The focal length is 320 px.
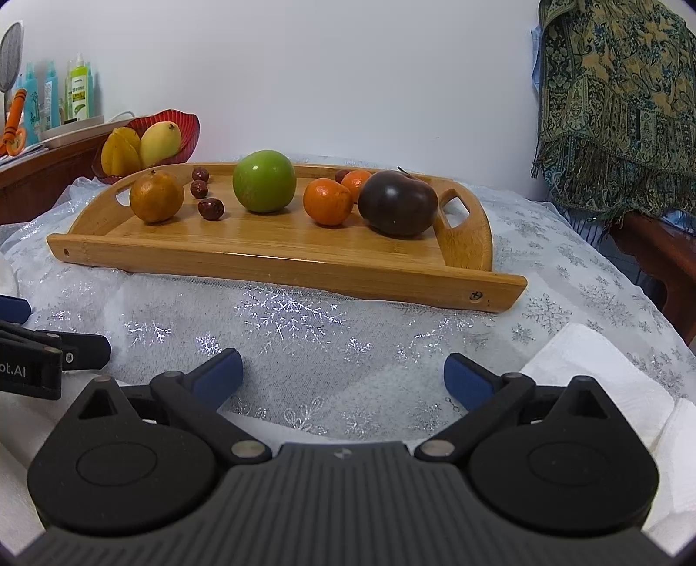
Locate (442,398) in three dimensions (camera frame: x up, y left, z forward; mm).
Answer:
(-56, -45, 140)

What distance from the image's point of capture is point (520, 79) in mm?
531

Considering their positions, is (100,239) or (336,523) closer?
(336,523)

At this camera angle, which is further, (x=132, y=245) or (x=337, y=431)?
(x=132, y=245)

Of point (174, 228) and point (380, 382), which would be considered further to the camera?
point (174, 228)

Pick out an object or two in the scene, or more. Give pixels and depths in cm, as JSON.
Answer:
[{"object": "wooden tray", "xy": [278, 265], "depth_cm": 18.3}, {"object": "brownish orange", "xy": [157, 197], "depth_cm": 24.0}, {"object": "green apple", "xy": [264, 180], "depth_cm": 25.9}, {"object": "dark purple plum", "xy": [397, 203], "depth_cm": 23.6}]

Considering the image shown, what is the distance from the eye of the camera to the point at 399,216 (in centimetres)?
23.9

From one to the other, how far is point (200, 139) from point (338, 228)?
23.72 inches

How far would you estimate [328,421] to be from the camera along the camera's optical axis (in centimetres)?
12.9

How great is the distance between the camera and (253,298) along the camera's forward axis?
0.606ft

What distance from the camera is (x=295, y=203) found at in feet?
1.02

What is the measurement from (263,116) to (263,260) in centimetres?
58.8

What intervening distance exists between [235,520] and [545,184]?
0.82 metres

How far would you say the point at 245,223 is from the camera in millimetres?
265

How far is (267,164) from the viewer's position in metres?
0.26

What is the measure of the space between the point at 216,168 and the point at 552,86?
0.67 metres

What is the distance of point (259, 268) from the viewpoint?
18.6 cm

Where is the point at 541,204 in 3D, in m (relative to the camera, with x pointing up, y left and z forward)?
(0.125, -0.334, 0.470)
